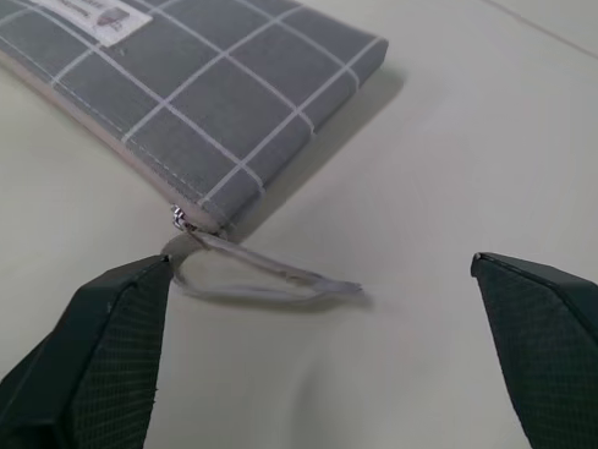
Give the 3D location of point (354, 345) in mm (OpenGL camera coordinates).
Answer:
(18, -40, -158)

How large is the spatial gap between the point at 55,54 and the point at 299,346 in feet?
0.522

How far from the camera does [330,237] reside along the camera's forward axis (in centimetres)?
18.5

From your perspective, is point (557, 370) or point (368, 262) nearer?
point (557, 370)

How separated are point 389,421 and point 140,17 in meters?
0.201

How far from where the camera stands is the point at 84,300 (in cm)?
7.1

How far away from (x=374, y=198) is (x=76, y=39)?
0.482 ft

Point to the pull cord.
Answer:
(261, 274)

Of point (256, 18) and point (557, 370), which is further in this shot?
point (256, 18)

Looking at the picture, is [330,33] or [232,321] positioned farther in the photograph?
[330,33]

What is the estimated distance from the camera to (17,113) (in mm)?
211

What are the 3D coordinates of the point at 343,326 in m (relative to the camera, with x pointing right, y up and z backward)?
(0.015, -0.034, -0.162)

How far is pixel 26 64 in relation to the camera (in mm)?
196

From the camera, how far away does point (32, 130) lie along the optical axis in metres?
0.206

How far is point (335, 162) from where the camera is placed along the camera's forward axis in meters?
0.211

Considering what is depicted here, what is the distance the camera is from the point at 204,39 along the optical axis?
21.6 cm

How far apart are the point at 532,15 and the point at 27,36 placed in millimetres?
278

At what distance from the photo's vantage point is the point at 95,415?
0.200ft
